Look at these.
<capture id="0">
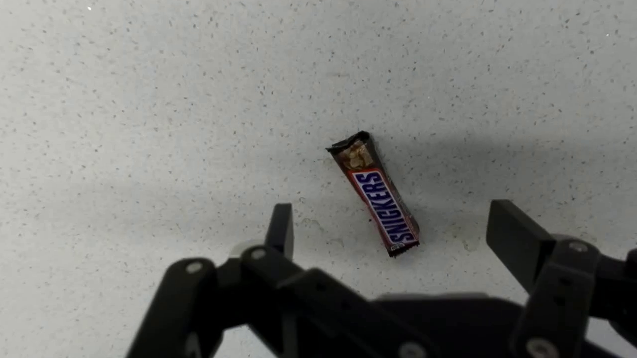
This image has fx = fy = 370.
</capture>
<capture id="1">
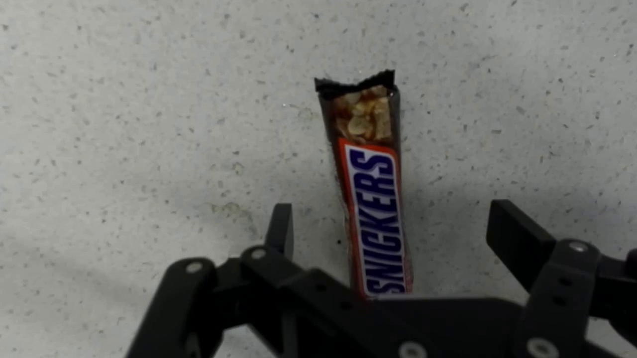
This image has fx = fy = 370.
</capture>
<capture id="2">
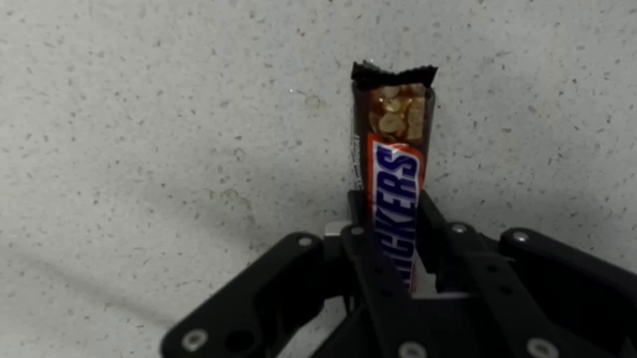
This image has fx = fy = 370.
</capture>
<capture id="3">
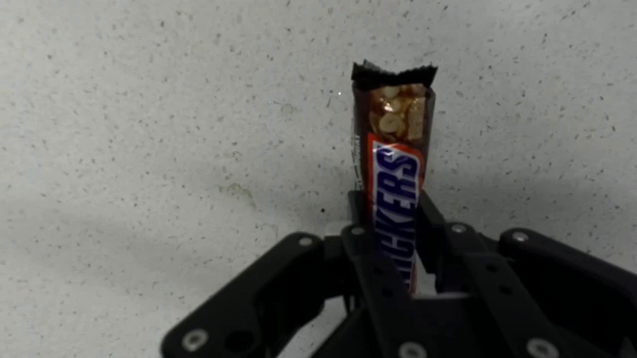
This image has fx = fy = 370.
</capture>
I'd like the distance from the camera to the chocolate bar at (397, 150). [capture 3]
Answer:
The chocolate bar at (397, 150) lies at roughly 14.8 cm from the camera.
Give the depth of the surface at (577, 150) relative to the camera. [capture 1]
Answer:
The surface at (577, 150) is at a depth of 17.7 cm.
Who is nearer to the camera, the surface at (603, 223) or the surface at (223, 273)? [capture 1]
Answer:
Checking the surface at (603, 223) against the surface at (223, 273), the one with less depth is the surface at (223, 273).
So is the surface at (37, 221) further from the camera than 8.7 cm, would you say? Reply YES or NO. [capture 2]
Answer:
YES
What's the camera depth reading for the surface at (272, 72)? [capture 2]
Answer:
The depth of the surface at (272, 72) is 16.4 cm.
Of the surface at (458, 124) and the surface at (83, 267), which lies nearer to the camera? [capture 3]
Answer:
Between the surface at (458, 124) and the surface at (83, 267), the lens is nearest to the surface at (458, 124).
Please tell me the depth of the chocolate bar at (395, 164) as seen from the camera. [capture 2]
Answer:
From where the picture was taken, the chocolate bar at (395, 164) is about 15.1 cm away.
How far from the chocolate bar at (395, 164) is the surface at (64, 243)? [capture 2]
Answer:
The chocolate bar at (395, 164) lies at a distance from the surface at (64, 243) of about 17.4 cm.
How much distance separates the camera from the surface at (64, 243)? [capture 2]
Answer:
In camera coordinates, the surface at (64, 243) has a depth of 19.1 cm.
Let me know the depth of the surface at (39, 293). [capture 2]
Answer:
Seen from the camera, the surface at (39, 293) lies at a depth of 20.0 cm.
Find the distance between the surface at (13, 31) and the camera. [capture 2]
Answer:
The surface at (13, 31) appears at a camera distance of 16.0 cm.
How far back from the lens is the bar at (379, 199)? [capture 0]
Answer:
Relative to the camera, the bar at (379, 199) sits at a depth of 30.2 cm.
